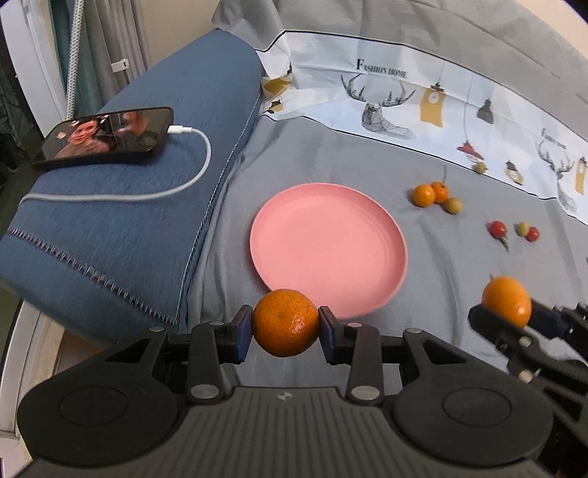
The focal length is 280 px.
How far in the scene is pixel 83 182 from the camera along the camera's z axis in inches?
7.53

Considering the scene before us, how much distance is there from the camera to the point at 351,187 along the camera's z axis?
43.1 centimetres

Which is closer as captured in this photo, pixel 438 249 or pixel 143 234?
pixel 143 234

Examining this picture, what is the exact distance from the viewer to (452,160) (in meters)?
0.497

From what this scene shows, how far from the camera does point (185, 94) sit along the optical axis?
0.989 ft

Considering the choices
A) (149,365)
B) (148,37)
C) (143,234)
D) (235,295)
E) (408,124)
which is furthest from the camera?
(148,37)

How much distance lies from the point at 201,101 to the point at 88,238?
236mm

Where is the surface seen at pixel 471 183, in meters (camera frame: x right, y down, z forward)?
(0.384, -0.129, 0.463)

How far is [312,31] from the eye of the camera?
1.570ft

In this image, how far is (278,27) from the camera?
0.452 meters

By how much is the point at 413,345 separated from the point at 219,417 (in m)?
0.069

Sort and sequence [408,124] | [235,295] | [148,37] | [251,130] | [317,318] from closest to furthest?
[317,318] < [235,295] < [251,130] < [408,124] < [148,37]

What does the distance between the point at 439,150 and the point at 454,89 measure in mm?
205

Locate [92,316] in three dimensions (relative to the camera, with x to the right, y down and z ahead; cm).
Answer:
(-14.3, 5.1, 15.9)

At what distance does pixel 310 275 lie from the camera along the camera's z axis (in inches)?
13.05

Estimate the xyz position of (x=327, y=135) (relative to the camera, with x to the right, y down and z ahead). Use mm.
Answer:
(79, -213, 497)

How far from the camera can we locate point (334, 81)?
578 mm

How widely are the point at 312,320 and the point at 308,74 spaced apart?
2.062 feet

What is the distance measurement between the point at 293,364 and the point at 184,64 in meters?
0.460

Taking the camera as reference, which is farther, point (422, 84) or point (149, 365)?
point (422, 84)

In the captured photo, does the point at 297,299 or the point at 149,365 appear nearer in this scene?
the point at 149,365

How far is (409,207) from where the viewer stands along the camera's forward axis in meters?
0.418

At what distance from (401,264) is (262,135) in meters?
0.338
